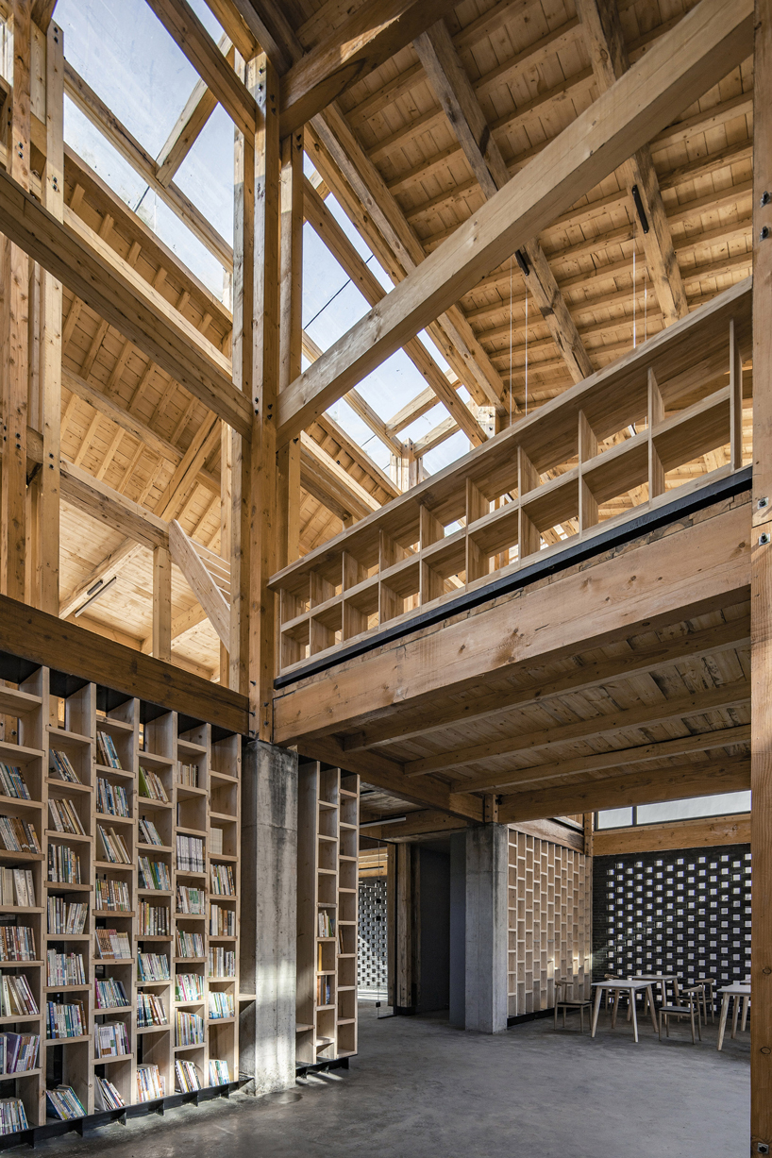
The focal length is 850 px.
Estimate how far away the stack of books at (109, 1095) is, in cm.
471.9
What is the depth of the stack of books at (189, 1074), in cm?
528.5
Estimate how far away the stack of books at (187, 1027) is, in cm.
532.0
